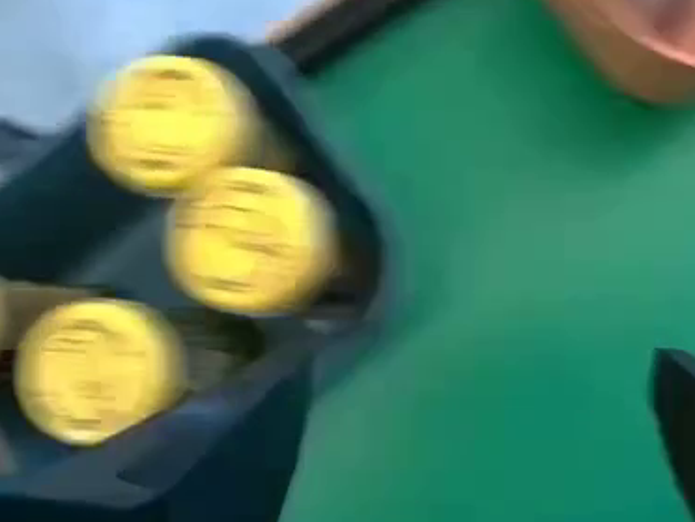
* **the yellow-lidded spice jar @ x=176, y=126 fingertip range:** 153 millimetres
